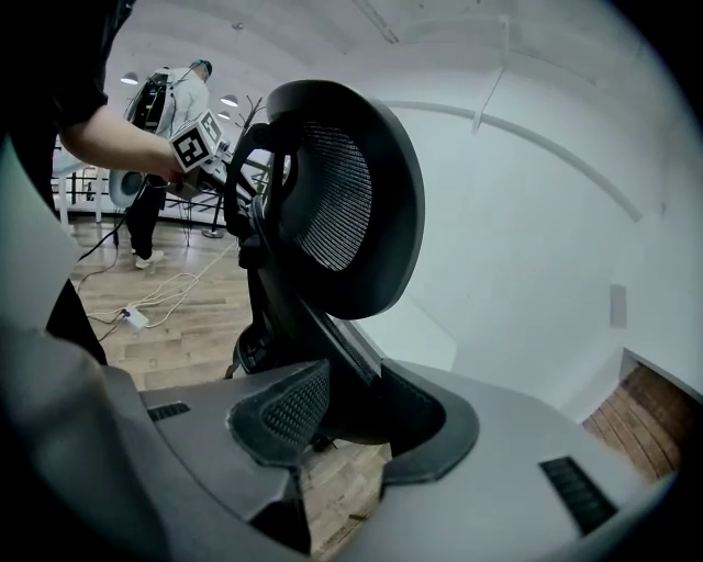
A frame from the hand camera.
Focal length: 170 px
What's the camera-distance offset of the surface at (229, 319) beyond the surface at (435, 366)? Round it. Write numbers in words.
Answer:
Nineteen inches.
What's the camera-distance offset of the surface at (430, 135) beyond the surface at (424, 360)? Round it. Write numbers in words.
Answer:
Fourteen inches.
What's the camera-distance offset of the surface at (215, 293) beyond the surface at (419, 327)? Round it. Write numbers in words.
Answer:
Fourteen inches.
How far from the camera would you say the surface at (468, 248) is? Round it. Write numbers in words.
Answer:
Thirty-four inches.
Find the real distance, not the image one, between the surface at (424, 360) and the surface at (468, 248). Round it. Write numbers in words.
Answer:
Twenty-seven inches.
